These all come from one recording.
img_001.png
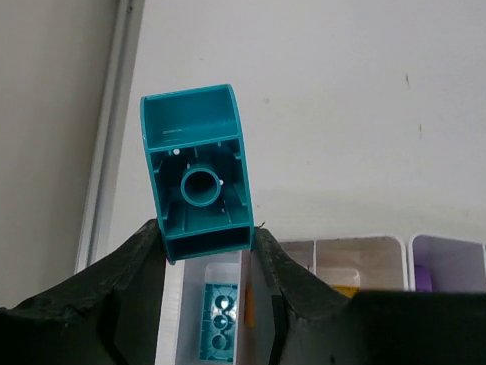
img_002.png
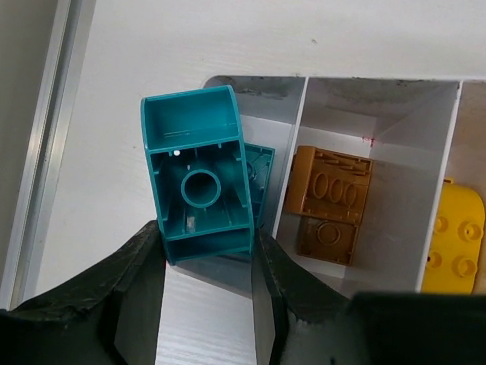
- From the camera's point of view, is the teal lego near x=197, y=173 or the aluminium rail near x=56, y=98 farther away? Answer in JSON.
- {"result": "aluminium rail"}
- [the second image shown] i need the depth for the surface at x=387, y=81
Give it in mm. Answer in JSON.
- {"result_mm": 146}
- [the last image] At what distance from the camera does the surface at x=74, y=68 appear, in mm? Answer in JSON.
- {"result_mm": 275}
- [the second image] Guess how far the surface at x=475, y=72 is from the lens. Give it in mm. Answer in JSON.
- {"result_mm": 246}
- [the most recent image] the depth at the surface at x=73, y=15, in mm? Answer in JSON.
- {"result_mm": 279}
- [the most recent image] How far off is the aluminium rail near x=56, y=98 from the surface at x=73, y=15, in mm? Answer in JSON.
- {"result_mm": 61}
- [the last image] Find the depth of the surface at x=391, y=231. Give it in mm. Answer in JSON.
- {"result_mm": 166}
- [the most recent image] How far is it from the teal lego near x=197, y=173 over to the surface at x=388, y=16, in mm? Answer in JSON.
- {"result_mm": 184}
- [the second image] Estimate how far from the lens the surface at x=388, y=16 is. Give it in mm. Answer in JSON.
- {"result_mm": 252}
